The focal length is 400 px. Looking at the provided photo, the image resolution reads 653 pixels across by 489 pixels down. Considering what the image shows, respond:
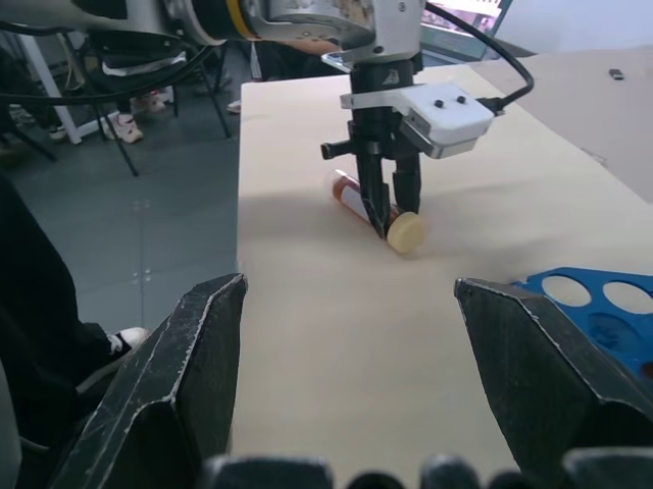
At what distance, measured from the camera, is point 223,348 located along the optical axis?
78mm

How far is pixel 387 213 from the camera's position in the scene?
0.314 meters

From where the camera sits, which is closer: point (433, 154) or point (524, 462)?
point (524, 462)

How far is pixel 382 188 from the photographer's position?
0.307 m

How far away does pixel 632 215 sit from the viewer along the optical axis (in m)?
0.343

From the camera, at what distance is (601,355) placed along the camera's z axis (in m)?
0.063

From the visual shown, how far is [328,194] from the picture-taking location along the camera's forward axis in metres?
0.386

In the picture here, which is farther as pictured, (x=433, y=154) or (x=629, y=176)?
(x=629, y=176)

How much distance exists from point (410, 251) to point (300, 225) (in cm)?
9.7

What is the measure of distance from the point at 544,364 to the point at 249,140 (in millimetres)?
457

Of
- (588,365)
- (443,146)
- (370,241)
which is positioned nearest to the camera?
(588,365)

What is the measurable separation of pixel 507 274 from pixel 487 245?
0.112ft

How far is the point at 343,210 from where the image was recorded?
0.367 meters

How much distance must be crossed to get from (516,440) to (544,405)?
13mm

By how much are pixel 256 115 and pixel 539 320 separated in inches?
20.17

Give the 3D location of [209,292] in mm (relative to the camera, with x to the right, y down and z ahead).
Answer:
(-22, 10, 78)

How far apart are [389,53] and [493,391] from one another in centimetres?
23.5

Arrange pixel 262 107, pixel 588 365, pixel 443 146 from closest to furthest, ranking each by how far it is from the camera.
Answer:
pixel 588 365 → pixel 443 146 → pixel 262 107

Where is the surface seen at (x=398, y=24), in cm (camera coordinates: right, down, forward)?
(4.8, -13.9, 25.6)

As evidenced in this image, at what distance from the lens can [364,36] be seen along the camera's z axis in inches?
10.12

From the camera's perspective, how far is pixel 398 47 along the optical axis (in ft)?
0.858

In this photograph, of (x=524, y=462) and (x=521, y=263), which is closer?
(x=524, y=462)

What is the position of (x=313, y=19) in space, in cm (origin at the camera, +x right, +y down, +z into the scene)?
(-0.5, -13.7, 24.5)
